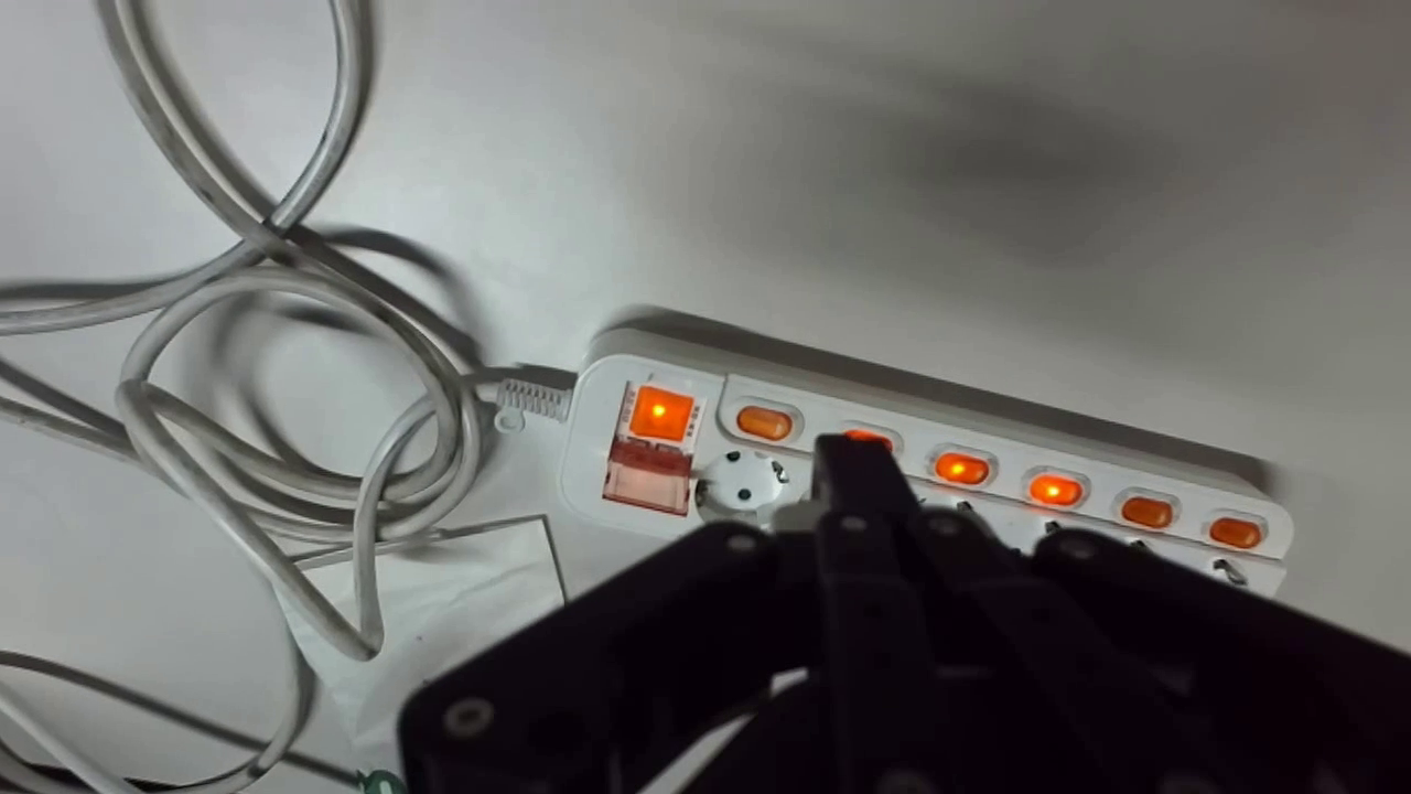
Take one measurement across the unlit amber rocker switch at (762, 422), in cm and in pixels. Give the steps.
Physical span: about 2.3 cm
Edges: (735, 417), (791, 429)
Span in the image = sqrt((791 - 735)^2 + (429 - 417)^2) = 57 px
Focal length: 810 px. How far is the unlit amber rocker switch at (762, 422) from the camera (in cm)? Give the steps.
Depth = focal length * physical span / span in the image = 810 * 2.3 / 57 = 32.7 cm
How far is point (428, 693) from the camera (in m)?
0.090
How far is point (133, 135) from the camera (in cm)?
30.3
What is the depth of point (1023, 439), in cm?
33.1
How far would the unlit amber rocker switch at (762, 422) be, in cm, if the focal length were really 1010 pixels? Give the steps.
Depth = focal length * physical span / span in the image = 1010 * 2.3 / 57 = 40.8 cm
